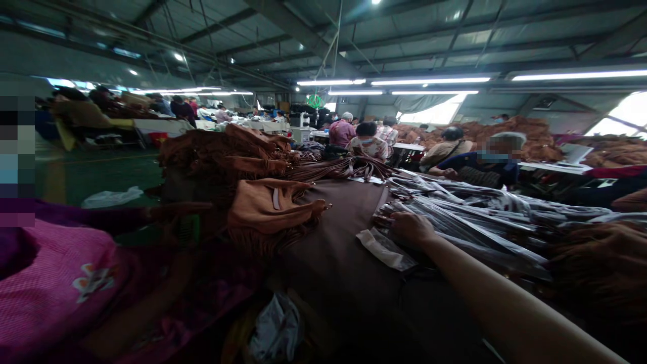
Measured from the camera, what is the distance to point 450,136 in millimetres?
1883

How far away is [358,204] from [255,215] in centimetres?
39.0

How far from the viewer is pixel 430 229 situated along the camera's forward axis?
381mm

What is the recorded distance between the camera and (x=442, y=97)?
7.140 meters

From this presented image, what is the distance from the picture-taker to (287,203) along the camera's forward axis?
53.9 cm

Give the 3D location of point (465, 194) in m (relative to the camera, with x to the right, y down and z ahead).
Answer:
(0.735, 0.094, 0.821)

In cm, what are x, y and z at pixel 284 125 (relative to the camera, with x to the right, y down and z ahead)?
(-148.6, -268.9, 581.4)

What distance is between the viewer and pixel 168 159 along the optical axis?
37.31 inches

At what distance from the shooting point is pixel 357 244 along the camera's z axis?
0.429m

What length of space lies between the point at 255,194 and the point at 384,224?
17.10 inches

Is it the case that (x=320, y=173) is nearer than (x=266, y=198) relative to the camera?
No

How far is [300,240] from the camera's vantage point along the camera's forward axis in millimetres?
421

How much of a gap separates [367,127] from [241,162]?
1227 mm

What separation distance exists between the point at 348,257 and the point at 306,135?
3037 mm

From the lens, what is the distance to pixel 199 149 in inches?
34.31

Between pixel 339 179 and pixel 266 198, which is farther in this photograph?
pixel 339 179

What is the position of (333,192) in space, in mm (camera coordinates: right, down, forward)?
(39, 71, 716)

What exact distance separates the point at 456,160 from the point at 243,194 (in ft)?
5.101

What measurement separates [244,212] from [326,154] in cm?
90.4

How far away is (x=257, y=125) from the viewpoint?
5.008 meters
